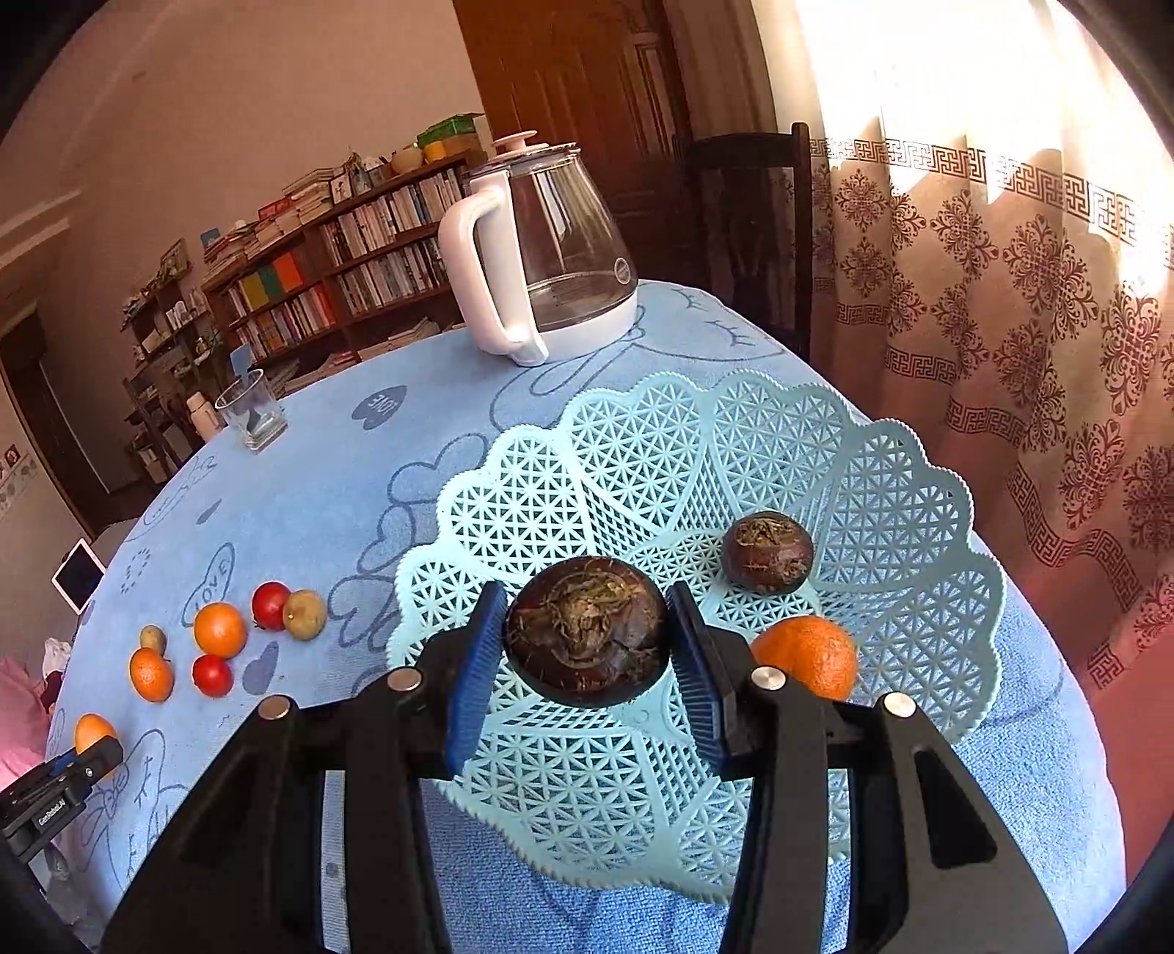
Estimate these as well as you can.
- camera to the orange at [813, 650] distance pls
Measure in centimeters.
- It's 12 cm away.
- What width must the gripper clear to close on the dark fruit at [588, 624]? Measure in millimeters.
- About 39 mm, judging by the image.
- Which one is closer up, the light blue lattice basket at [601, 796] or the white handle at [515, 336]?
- The closer one is the light blue lattice basket.
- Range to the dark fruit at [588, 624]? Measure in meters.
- Roughly 0.10 m from the viewpoint.
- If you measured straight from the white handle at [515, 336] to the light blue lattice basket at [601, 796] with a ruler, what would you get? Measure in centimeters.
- 32 cm
